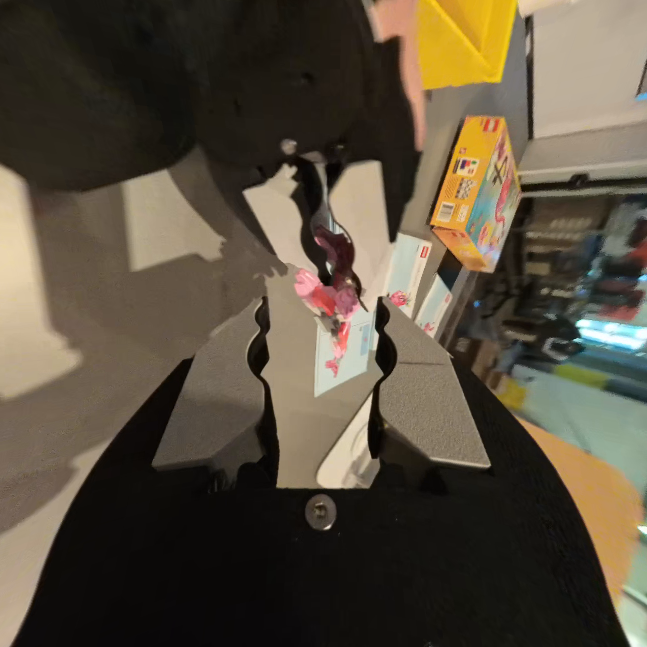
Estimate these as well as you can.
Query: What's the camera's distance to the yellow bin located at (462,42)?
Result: The depth is 25 cm.
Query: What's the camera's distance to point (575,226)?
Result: The depth is 291 cm.
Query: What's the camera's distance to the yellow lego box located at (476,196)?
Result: The depth is 46 cm.
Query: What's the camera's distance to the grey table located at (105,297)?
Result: The depth is 20 cm.
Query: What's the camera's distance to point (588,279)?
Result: The depth is 355 cm.
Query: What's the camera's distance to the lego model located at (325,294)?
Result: The depth is 15 cm.
